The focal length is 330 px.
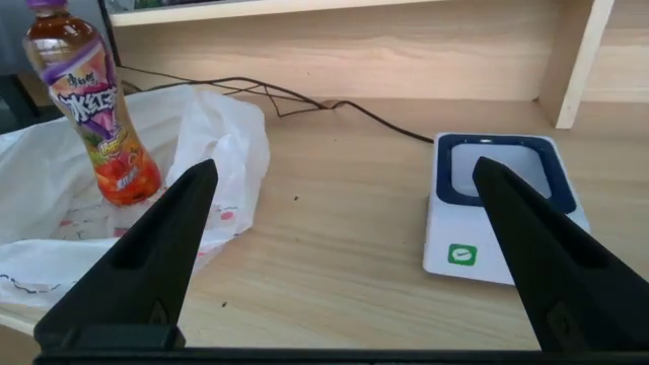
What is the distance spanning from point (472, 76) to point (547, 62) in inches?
4.66

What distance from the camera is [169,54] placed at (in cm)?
71.5

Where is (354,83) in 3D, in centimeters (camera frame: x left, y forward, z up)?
(-6.3, 63.1, 19.4)

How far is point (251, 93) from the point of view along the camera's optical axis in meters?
0.690

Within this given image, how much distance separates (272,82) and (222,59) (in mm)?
121

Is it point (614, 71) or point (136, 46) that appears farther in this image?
point (136, 46)

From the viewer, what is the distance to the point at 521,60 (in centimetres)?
54.2

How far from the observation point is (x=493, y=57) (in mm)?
540

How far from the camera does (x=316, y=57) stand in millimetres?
639

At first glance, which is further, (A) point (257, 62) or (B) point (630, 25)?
(A) point (257, 62)

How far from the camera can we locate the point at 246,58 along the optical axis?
0.689m

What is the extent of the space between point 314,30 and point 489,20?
11.75 inches

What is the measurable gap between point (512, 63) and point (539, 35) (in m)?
0.053

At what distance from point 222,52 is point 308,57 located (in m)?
0.195

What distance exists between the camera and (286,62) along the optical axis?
2.197 feet

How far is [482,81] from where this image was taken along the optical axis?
566mm

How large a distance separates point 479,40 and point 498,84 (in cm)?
8.8

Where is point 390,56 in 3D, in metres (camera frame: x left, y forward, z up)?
(-0.125, 0.585, 0.230)

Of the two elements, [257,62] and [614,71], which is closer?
[614,71]

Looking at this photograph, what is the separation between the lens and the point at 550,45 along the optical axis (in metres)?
0.519

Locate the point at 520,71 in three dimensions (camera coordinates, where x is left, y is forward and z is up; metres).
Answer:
(-0.343, 0.551, 0.193)
